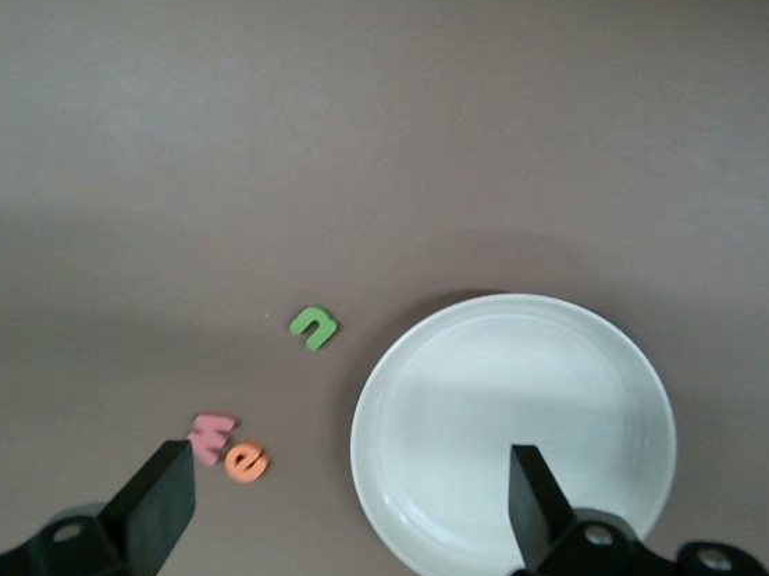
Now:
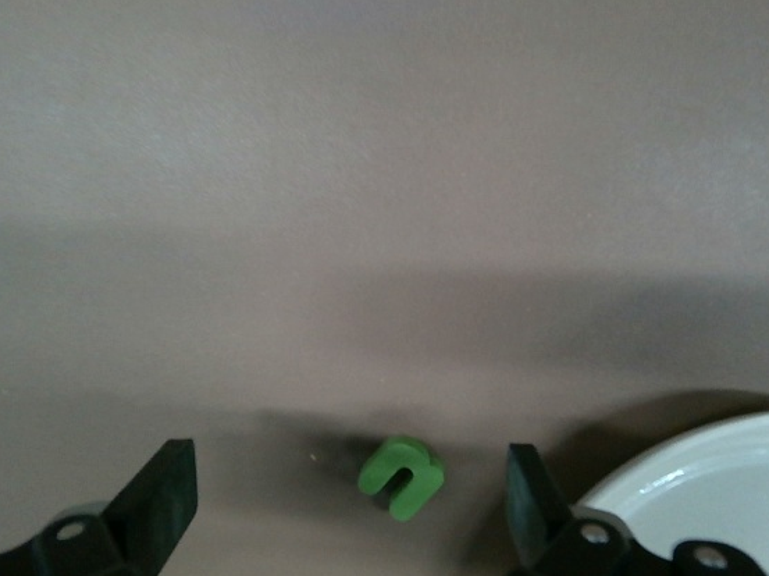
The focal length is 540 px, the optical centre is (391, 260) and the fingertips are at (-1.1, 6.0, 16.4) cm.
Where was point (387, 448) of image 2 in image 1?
[305, 309]
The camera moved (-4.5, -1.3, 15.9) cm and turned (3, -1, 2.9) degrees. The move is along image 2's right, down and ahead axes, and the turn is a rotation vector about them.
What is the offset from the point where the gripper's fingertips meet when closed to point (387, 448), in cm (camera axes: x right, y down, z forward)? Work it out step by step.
Match in image 1: (305, 309)
Lens distortion: small
With the camera's turn undone = (305, 309) rotated by (-3, 1, -2.9) degrees = (317, 342)
Parallax in y = 342 - 448 = -106 px
Pixels from centre = 342 - 260 = 82 px
Depth = (focal length * move down - pixels from centre * move ahead) / parallax = (540 * (-1.3) - 82 * 15.9) / (-106) = (-702 - 1303.8) / (-106) = -2005.8 / (-106) = 18.9 cm
Right of the camera = (x - centre x) * depth / focal length = (387 - 391) * 18.9 / 540 = -0.1 cm
Down from the camera = (y - centre y) * depth / focal length = (448 - 260) * 18.9 / 540 = 6.6 cm
From the fingertips = (right, down, depth) - fingertips = (-0.1, 6.6, 18.9) - (-1.1, 6.0, 16.4) = (1.0, 0.6, 2.5) cm
Between the fingers? no
